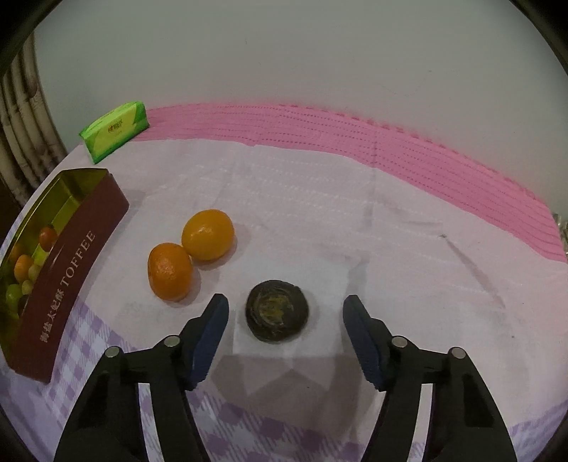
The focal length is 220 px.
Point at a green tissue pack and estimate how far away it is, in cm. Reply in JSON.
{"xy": [133, 116], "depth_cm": 27.8}
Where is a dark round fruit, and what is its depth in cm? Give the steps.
Pixel: (277, 311)
Edges: (246, 318), (307, 302)
Size in the image = √((307 − 246)² + (318 − 302)²) = 63 px
True size ≈ 3.6 cm
Distance from the camera = focal length × true size / size in the image = 220 × 3.6 / 63 = 12.6 cm
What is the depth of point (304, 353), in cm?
12.0
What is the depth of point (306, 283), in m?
0.147
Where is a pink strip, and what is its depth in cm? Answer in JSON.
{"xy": [432, 167], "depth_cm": 23.5}
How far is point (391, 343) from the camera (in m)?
0.072
